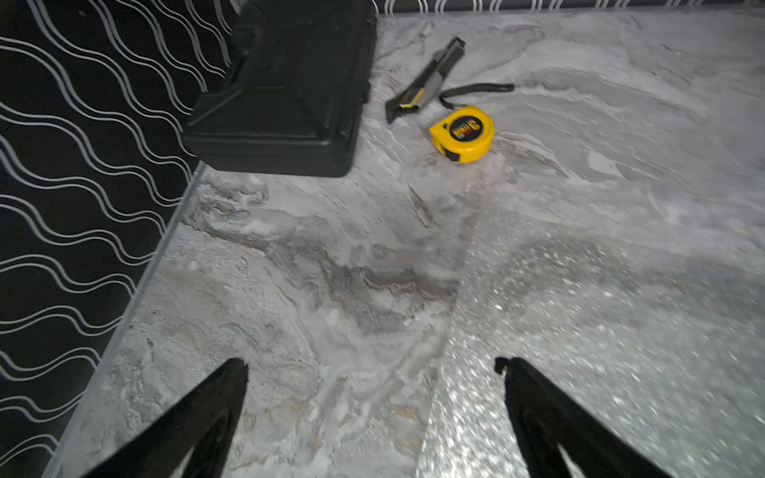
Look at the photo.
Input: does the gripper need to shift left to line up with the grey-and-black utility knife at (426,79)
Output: nope
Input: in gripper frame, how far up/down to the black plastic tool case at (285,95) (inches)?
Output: up 3 in
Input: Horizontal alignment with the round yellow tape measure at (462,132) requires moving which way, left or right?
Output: right
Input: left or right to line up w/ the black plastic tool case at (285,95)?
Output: left
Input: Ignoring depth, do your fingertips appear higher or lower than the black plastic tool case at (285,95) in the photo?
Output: lower
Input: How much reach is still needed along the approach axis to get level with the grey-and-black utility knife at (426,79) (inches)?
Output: 13 in
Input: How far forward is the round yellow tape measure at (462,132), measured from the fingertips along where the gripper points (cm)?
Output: 24 cm
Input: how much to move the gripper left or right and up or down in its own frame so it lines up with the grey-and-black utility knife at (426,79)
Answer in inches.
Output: right 2 in and up 4 in
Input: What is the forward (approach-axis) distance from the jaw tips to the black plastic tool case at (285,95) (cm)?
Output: 27 cm
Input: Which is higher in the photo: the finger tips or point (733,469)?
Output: the finger tips
